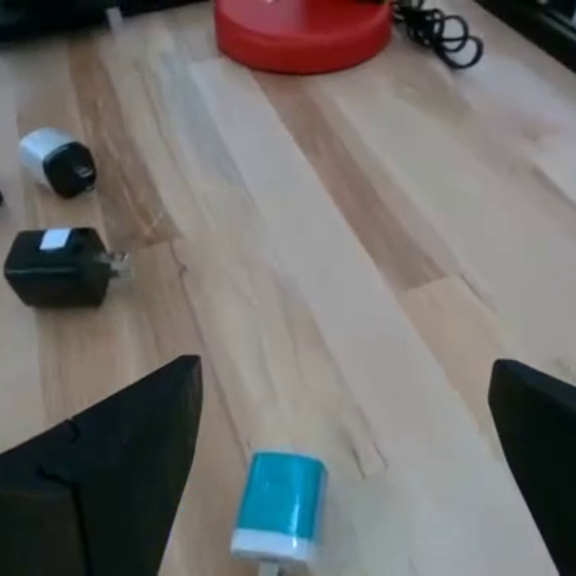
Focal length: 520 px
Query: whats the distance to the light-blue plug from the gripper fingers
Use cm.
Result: roughly 9.0 cm
